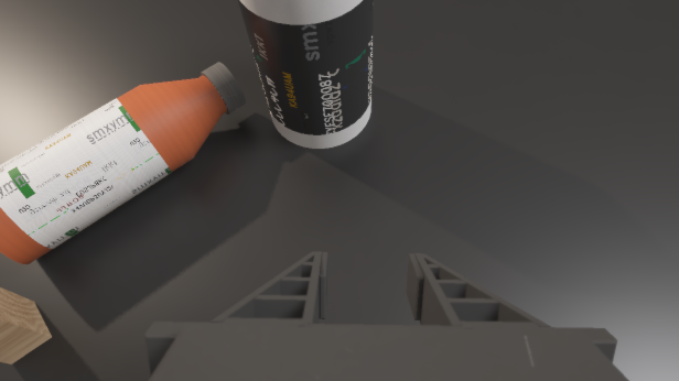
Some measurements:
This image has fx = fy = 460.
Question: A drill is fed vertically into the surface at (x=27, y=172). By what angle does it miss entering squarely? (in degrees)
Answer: 7

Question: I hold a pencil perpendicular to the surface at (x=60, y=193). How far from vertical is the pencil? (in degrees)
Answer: 48

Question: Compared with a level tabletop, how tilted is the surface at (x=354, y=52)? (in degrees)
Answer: 90

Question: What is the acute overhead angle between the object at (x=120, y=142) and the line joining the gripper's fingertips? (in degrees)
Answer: 40

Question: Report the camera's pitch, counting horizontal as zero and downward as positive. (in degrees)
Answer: 61

